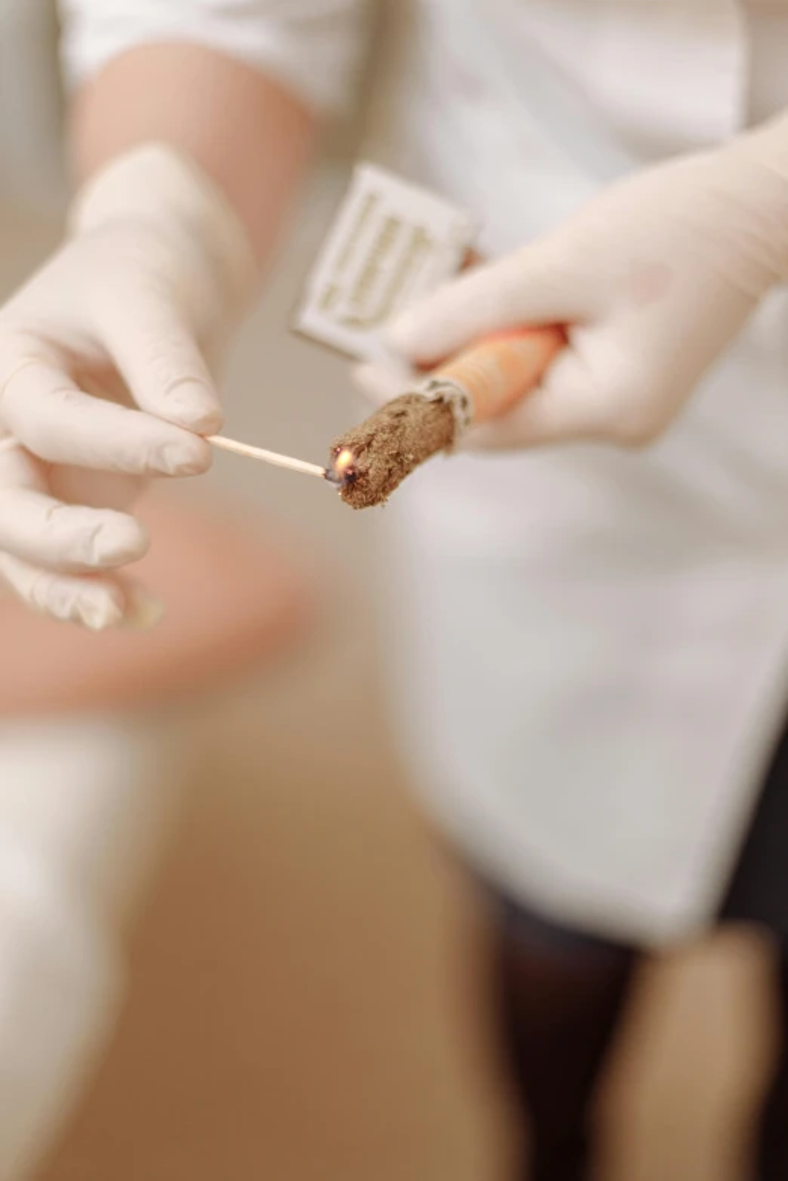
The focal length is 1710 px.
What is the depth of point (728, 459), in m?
0.769
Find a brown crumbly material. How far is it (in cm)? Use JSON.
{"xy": [393, 447], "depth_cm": 49.5}
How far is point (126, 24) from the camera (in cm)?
68.0
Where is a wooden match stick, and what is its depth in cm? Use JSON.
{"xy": [267, 456], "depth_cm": 49.2}
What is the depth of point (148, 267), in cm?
58.1
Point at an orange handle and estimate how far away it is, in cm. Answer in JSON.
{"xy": [501, 368], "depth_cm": 56.7}
